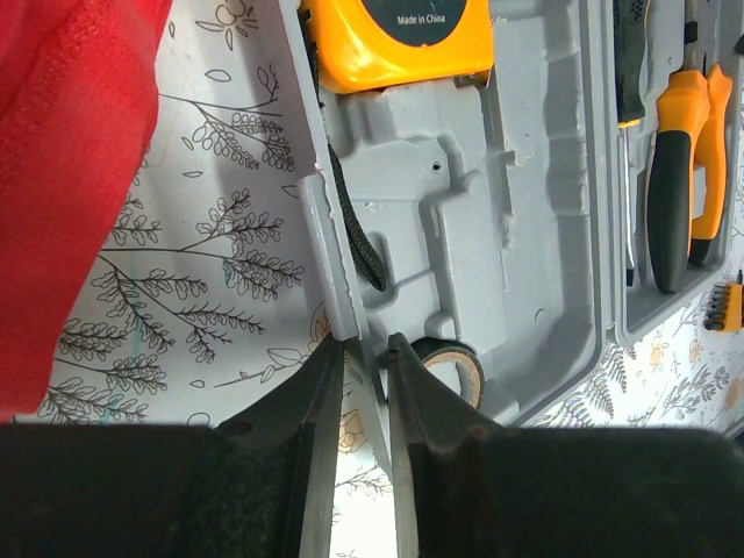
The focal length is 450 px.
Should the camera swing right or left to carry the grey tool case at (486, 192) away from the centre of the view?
left

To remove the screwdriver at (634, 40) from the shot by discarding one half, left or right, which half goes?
right

